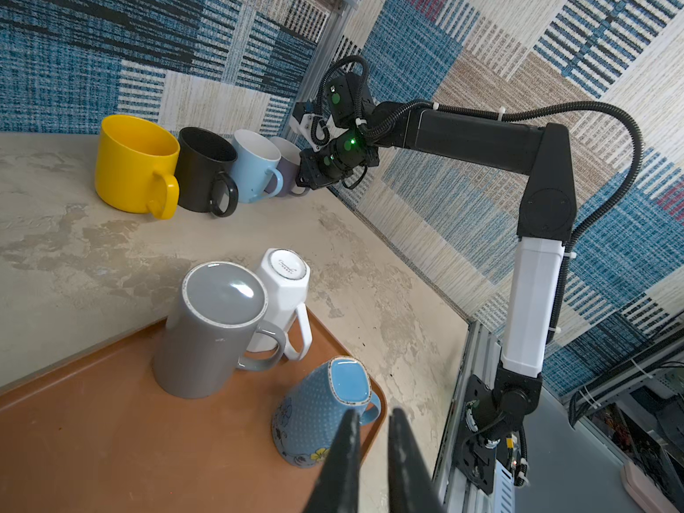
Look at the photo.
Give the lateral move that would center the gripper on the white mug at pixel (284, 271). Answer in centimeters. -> left by 10.5 cm
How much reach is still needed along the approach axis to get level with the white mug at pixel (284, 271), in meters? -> 0.241 m
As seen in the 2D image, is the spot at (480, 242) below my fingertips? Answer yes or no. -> no
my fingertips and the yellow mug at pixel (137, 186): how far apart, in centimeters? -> 44.6 cm
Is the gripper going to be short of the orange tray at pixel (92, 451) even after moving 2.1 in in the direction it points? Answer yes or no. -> yes
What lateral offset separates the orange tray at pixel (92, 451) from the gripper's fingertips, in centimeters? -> left by 23.1 cm
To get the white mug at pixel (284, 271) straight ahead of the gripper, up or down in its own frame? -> down
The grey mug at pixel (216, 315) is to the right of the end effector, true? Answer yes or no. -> no
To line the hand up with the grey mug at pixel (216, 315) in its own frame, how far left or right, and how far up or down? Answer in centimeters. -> left by 13.7 cm, down by 7.1 cm
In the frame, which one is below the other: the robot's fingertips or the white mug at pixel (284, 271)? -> the robot's fingertips
